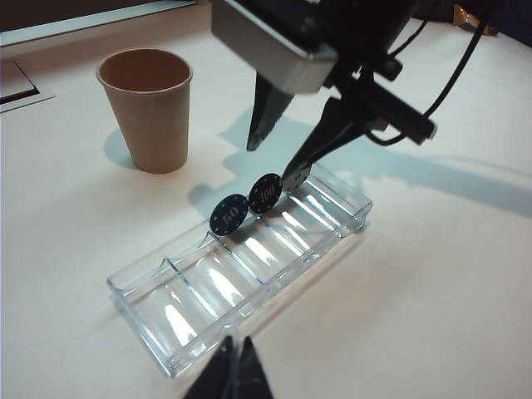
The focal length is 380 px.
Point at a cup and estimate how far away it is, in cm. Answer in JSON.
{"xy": [148, 108], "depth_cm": 29.5}
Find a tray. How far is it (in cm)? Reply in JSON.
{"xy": [159, 312], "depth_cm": 26.1}
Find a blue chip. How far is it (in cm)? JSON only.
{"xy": [229, 215], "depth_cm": 29.9}
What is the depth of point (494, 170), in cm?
40.5
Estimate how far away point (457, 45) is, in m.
0.625
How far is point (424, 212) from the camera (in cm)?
35.3
